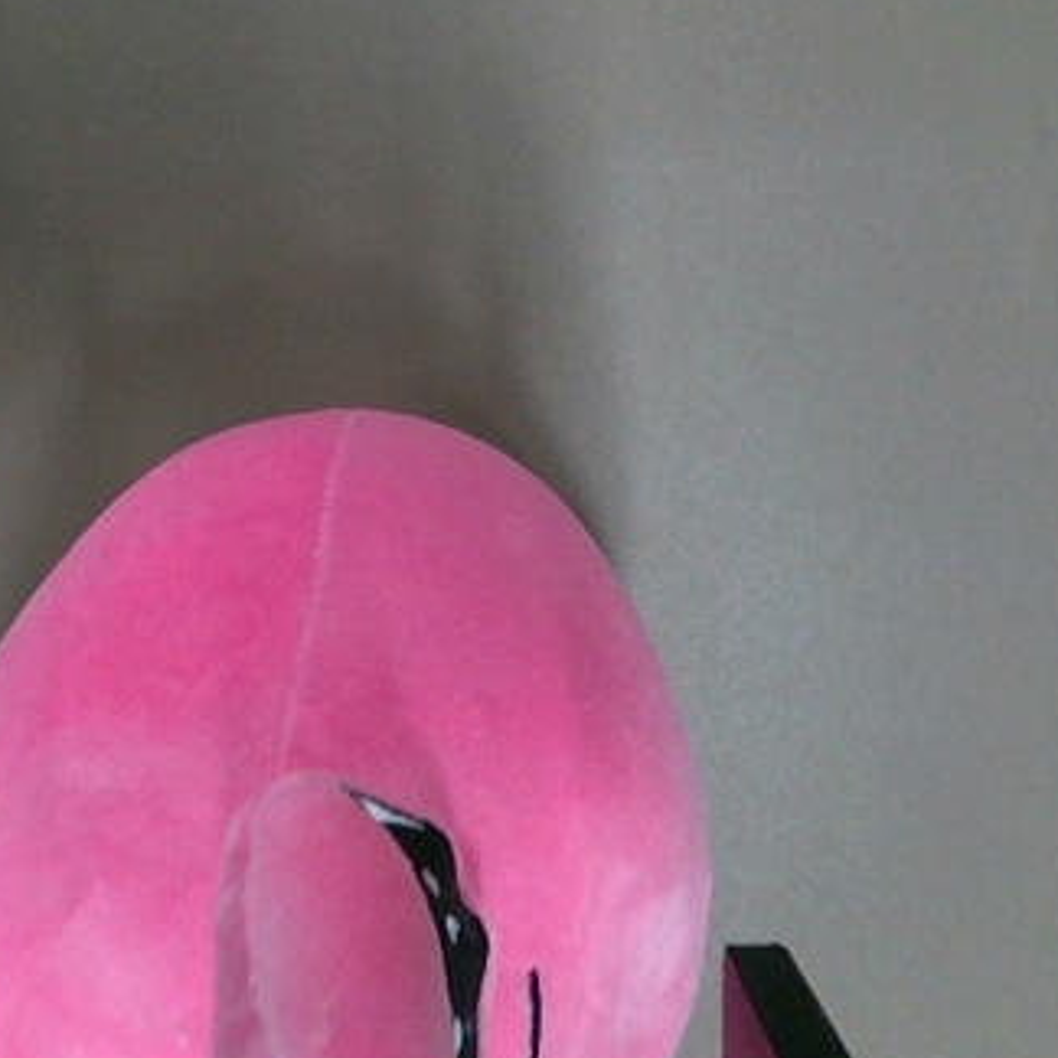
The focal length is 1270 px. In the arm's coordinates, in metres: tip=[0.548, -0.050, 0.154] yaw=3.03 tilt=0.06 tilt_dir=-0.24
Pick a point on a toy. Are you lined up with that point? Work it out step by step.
Toy: pixel (308, 850)
Spot straight below the gripper: (352, 971)
Gap right in the image ≈ -0.006 m
Gap up in the image ≈ 0.014 m
Image right, in the arm's axes = (cos(yaw), sin(yaw)) = (cos(3.03), sin(3.03)) = (-0.994, 0.111)
Image up, in the arm's axes = (-sin(yaw), cos(yaw)) = (-0.111, -0.994)
Move = gap right × image right + gap up × image up = -0.006 × (-0.994, 0.111) + 0.014 × (-0.111, -0.994) = (0.004, -0.015) m
New position = tip + move = (0.548, -0.050) + (0.004, -0.015) = (0.552, -0.065) m
Length of the move = √(0.004² + (-0.015)²) = 0.016 m
Lined up (within 0.02 m)? 0.016 < 0.02, so yes
